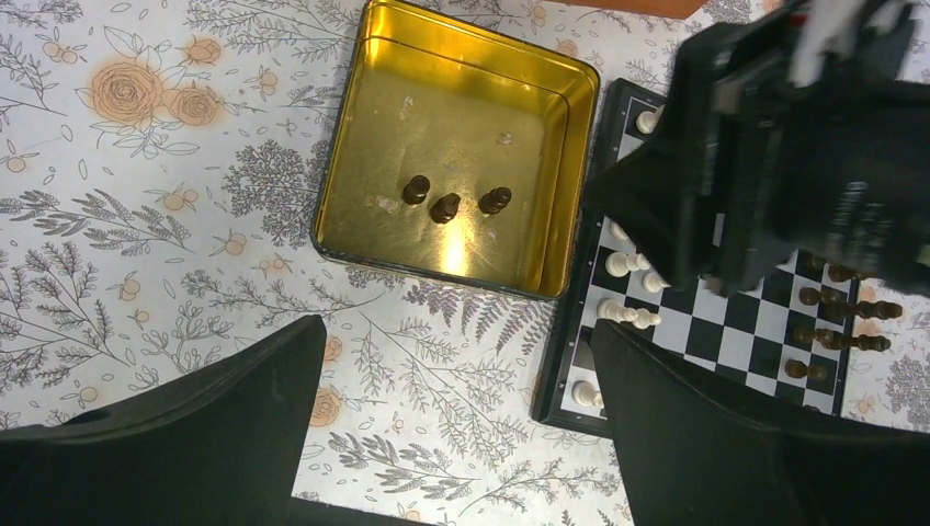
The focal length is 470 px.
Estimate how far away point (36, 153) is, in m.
0.290
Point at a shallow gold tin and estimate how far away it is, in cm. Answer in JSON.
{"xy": [469, 103], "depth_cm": 36.0}
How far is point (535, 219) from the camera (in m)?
0.365
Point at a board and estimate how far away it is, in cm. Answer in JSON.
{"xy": [727, 334], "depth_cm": 38.8}
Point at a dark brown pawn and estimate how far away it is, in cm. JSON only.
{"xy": [495, 199], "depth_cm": 33.2}
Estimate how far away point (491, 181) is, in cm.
35.9
